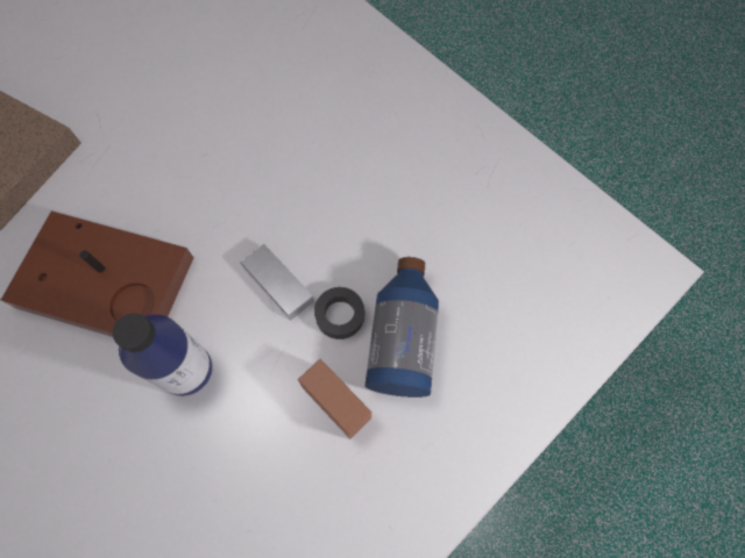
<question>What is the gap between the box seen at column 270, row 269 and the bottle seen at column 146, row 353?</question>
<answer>~0.087 meters</answer>
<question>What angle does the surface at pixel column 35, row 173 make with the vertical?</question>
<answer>~1°</answer>
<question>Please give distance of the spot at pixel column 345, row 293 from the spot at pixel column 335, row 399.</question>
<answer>~0.122 meters</answer>
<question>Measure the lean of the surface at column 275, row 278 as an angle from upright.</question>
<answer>~90°</answer>
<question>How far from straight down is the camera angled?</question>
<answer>~22°</answer>
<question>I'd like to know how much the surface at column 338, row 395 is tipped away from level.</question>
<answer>~0°</answer>
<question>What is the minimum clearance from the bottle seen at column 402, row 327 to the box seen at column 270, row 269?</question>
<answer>~0.069 meters</answer>
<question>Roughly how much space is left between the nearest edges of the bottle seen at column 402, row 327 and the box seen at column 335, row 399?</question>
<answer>~0.014 meters</answer>
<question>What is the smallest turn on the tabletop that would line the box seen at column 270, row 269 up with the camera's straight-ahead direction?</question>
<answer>~44°</answer>
